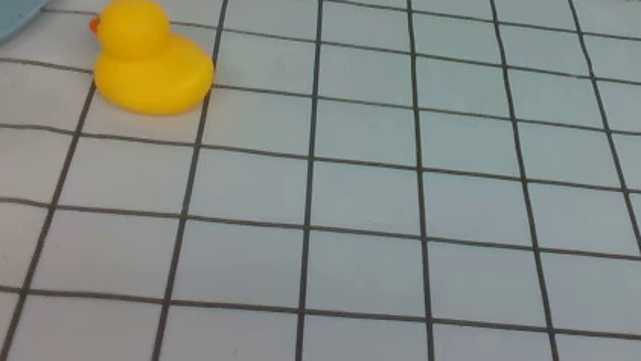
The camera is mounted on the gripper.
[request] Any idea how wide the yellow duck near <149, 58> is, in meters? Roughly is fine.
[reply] Roughly 0.05 m.
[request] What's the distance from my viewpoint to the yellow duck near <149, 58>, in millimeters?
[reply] Roughly 359 mm.
